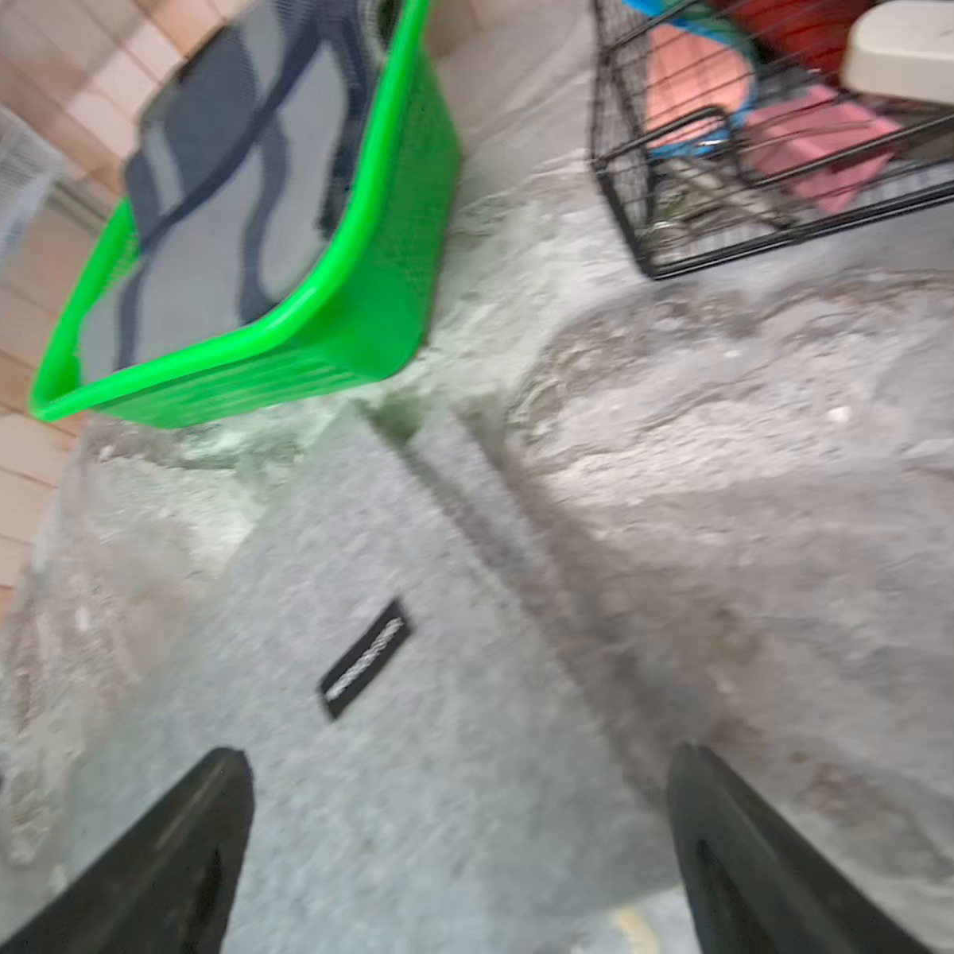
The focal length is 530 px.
**Question:** For the hand to aim right at the green basket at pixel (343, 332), up or down according to its camera?
A: down
B: up
**Answer:** B

**Question:** Estimate how much forward motion is left before the fingertips come level with the green basket.
A: 37 centimetres
B: 14 centimetres
C: 23 centimetres
D: 60 centimetres
**Answer:** C

